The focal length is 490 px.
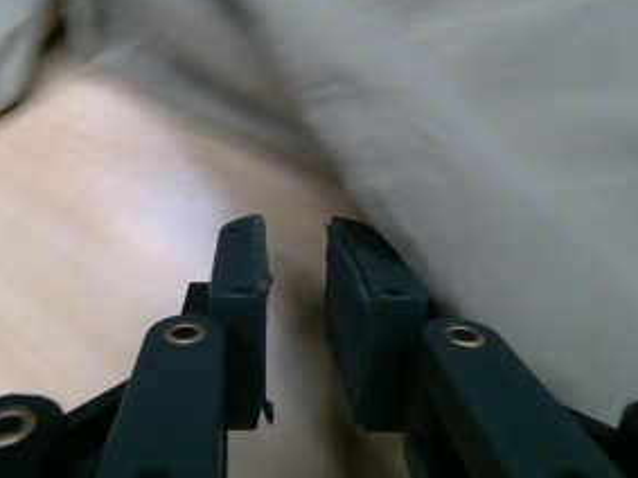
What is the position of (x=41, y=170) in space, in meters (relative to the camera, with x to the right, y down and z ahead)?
(-0.083, -0.021, 0.137)

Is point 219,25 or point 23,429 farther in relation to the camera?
point 219,25

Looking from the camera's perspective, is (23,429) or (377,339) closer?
(23,429)

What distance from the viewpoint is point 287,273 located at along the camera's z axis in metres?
0.13

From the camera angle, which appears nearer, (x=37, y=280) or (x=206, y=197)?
(x=37, y=280)

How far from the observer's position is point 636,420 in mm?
64

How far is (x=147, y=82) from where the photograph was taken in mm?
159

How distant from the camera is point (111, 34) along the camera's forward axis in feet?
0.53

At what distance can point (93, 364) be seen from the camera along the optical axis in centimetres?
11.2

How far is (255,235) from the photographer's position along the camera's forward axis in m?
0.10

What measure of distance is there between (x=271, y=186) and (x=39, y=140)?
7.4 cm

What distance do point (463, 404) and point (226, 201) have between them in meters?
0.10

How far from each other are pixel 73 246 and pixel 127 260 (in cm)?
1.6

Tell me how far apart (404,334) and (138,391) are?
0.04m

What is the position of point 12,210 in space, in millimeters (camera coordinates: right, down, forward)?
(-87, -8, 129)

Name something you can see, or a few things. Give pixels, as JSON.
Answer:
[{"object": "cloth", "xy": [571, 176]}]

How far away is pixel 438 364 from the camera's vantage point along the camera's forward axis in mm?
70

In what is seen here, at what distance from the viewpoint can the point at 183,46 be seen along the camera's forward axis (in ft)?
0.52
